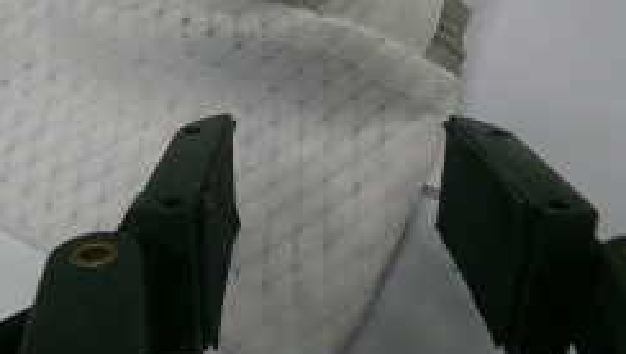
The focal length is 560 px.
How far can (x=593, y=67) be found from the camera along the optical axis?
138 millimetres

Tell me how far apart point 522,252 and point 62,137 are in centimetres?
11.6

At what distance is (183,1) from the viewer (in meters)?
0.148

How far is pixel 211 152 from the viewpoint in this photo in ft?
0.280

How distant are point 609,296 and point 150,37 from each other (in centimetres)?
12.0

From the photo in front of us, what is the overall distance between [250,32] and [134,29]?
0.032 m

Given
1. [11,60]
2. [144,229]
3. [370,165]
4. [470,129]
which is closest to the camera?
[144,229]

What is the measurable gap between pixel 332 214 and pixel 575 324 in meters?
0.053

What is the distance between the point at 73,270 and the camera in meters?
0.064

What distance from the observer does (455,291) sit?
12.5 centimetres

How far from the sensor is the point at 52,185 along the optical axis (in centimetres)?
13.5

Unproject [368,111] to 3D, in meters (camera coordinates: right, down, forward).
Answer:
(0.012, -0.015, 0.126)

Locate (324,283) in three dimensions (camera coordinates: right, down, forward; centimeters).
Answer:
(0.2, 2.1, 11.0)

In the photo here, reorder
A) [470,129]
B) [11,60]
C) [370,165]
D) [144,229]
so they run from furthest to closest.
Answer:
[11,60]
[370,165]
[470,129]
[144,229]

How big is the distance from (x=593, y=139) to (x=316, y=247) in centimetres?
7.1

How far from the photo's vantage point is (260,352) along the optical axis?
0.394ft

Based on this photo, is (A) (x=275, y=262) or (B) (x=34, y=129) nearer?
(A) (x=275, y=262)

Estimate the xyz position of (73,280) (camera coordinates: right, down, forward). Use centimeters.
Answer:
(-2.7, 1.2, 6.2)

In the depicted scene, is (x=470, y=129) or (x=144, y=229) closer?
(x=144, y=229)

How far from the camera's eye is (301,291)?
0.108m

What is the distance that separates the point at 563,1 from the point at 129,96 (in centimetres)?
11.5

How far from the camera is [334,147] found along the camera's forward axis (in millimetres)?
124

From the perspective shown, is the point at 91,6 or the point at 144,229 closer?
the point at 144,229
